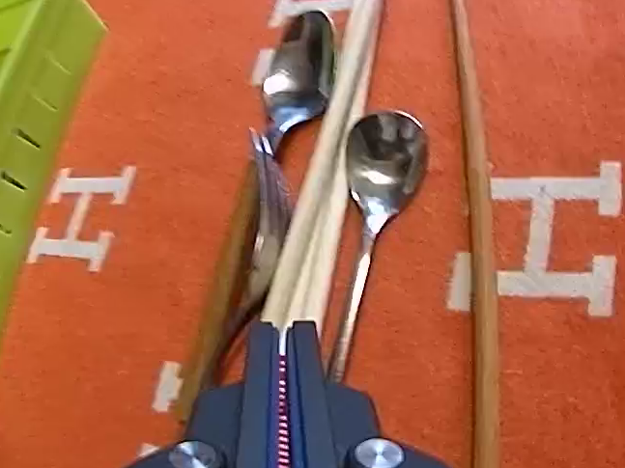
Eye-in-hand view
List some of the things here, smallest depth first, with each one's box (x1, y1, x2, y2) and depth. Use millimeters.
- metal spoon: [328, 111, 428, 381], 177 mm
- wooden chopstick: [174, 161, 258, 425], 180 mm
- metal fork: [213, 130, 293, 375], 183 mm
- metal spoon: [262, 10, 335, 154], 204 mm

